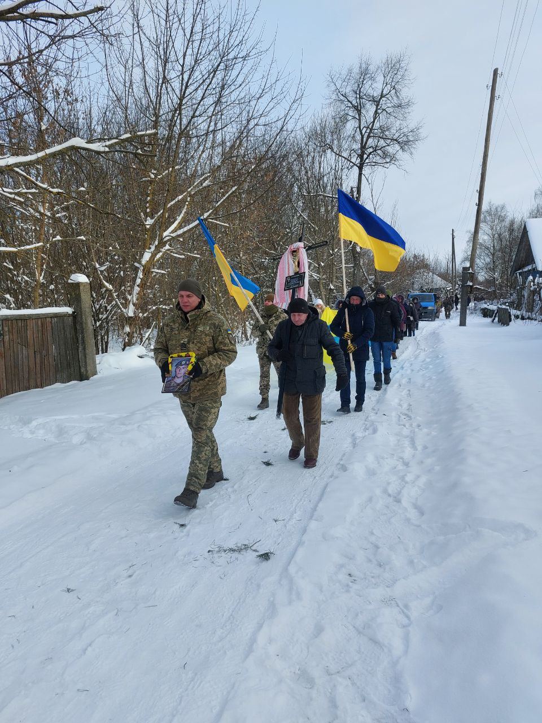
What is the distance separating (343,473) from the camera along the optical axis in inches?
169

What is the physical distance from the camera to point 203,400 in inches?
149

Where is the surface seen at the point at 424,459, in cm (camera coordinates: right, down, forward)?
(165, 106, 458)

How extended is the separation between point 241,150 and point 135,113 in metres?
2.63

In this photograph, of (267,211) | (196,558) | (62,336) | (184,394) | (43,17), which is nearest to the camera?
(196,558)

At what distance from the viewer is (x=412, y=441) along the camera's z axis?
5188mm

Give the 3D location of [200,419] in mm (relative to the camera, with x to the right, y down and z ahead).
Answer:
(-637, 526, 3822)

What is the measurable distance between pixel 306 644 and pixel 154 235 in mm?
9928

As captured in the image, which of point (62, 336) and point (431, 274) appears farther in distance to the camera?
point (431, 274)

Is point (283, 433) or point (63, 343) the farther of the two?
point (63, 343)

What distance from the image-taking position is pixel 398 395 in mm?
7641

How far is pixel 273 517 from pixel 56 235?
960 cm

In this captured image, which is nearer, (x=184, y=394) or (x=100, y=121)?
(x=184, y=394)

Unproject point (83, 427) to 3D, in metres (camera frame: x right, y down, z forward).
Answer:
(-2.47, 0.87, 5.58)

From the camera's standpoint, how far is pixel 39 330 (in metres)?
8.01

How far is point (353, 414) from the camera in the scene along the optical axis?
21.5ft

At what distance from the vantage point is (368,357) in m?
7.08

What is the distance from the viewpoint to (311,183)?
19219 mm

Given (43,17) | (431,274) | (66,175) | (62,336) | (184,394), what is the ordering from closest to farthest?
1. (184,394)
2. (43,17)
3. (62,336)
4. (66,175)
5. (431,274)

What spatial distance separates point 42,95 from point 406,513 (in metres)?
8.15

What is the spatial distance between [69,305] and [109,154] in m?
3.96

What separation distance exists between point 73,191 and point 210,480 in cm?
772

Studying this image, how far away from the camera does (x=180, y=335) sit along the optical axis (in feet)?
12.4
